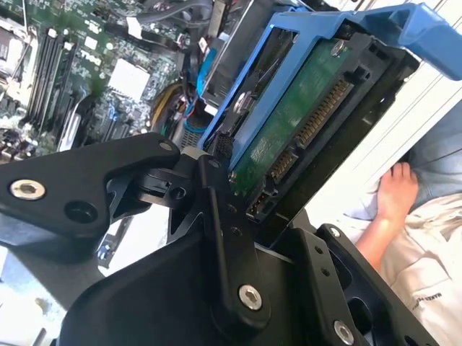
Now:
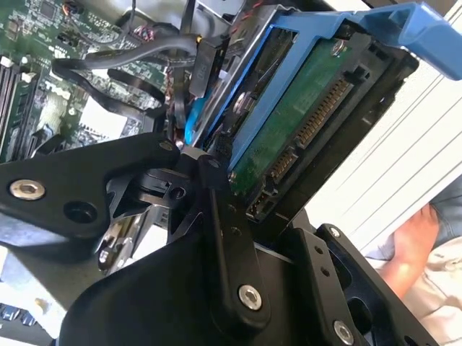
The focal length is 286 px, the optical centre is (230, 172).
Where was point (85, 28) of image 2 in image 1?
[114, 5]
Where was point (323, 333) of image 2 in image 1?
on the gripper
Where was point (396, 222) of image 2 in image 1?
[374, 175]
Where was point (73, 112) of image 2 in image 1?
[103, 76]
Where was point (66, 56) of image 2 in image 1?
[98, 29]
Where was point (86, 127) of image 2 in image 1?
[113, 89]
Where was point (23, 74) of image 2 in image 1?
[65, 43]
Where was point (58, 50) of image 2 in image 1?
[92, 24]
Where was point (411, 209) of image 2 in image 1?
[386, 163]
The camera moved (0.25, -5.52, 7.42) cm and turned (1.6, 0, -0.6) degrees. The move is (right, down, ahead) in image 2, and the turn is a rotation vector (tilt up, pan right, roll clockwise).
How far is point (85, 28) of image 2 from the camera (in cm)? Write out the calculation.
In image 1: (114, 5)
Lens distortion: small
Corrected for the turn = (114, 5) rotated by (-1.6, 0, 0.6) degrees = (118, 14)
Shift in x = 118 - 85 = 33 px
Pixels from centre = 118 - 230 = -112 px
Depth = (focal length × move right - pixels from centre × move ahead) / shift = (286 × 0.25 - (-112) × 7.42) / 33 = (71.5 - (-831.04)) / 33 = 902.54 / 33 = 27.3 cm
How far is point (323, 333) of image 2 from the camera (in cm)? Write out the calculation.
In image 1: it moves with the camera, so can't triangulate
Estimated depth ≈ 6.6 cm
